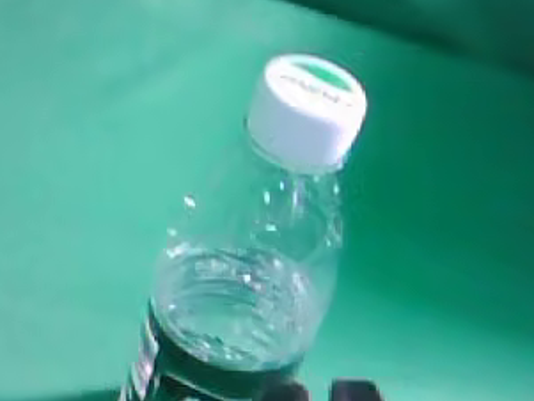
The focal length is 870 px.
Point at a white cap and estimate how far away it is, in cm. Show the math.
Location: (311, 105)
Edges: (286, 165), (327, 61)
Size in the image = sqrt((327 - 286)^2 + (165 - 61)^2) = 112 px
Real size ≈ 3.3 cm
Distance = focal length * real size / size in the image = 870 * 3.3 / 112 = 25.6 cm
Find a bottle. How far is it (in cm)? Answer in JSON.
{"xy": [251, 256], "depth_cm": 27.6}
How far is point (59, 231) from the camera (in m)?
0.435
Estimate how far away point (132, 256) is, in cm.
43.7
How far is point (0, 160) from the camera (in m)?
0.466
